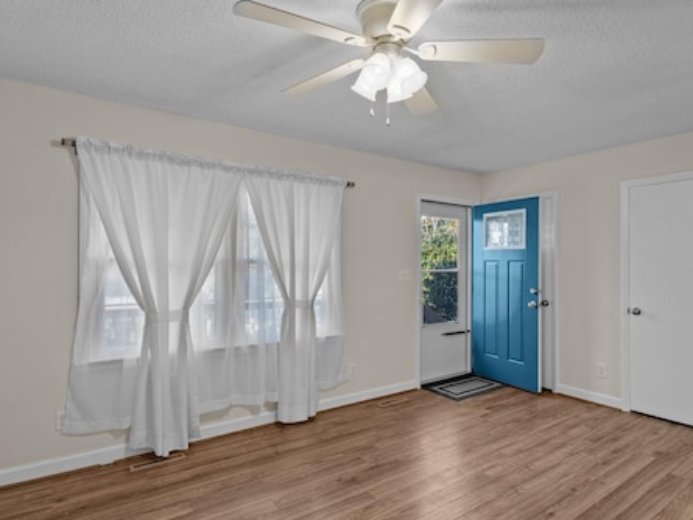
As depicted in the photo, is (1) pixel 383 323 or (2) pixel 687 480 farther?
(1) pixel 383 323

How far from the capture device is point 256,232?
11.3 ft

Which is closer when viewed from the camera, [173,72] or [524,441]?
[173,72]

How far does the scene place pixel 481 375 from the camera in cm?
481

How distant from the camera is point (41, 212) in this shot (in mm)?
2743

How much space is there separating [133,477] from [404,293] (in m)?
2.69

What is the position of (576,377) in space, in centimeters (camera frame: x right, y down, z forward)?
(224, 114, 403)

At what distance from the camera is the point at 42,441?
108 inches

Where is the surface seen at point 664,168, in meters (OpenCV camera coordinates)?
(2.65, -0.76, 3.43)

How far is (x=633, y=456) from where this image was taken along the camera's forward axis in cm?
281

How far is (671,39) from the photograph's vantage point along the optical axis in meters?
1.94

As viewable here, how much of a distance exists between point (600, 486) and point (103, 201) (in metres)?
3.52

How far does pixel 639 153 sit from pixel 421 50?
2.93 metres

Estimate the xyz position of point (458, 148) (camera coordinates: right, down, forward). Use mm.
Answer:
(1034, -1016, 3868)

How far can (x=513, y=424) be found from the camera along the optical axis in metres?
3.43

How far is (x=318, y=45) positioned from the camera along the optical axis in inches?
83.6

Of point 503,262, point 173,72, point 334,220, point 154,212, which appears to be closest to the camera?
point 173,72

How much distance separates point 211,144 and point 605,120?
9.63 feet

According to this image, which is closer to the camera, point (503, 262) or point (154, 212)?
point (154, 212)

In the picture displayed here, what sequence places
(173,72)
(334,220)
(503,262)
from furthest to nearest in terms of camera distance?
(503,262)
(334,220)
(173,72)

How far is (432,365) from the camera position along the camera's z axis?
15.4 feet

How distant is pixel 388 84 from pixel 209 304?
218cm

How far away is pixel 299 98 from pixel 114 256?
1.57m
